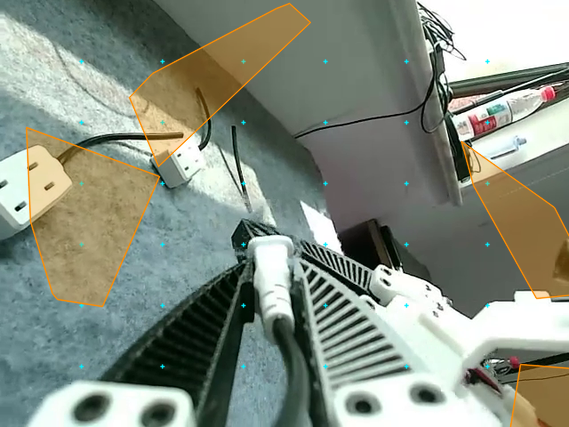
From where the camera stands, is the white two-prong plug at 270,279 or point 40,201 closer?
white two-prong plug at 270,279
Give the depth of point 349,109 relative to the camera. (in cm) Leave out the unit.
72.5
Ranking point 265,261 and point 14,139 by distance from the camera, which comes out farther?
point 14,139
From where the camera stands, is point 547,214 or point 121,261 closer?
point 121,261
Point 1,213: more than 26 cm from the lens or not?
no
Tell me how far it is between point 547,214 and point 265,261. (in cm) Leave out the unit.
156.7
